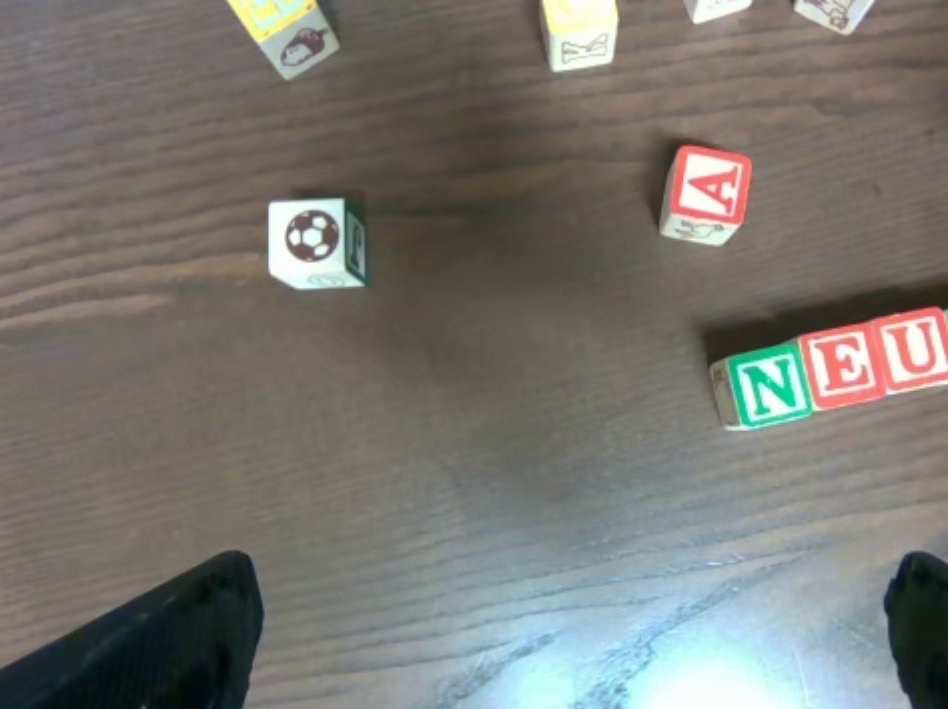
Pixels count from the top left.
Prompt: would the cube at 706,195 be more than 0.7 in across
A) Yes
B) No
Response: A

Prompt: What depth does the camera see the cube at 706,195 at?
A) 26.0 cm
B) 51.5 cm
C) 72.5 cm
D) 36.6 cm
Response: A

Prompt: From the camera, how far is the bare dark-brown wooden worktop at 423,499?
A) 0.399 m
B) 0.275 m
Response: B

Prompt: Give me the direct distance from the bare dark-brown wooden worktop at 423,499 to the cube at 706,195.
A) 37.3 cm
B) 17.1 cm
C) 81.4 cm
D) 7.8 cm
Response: B

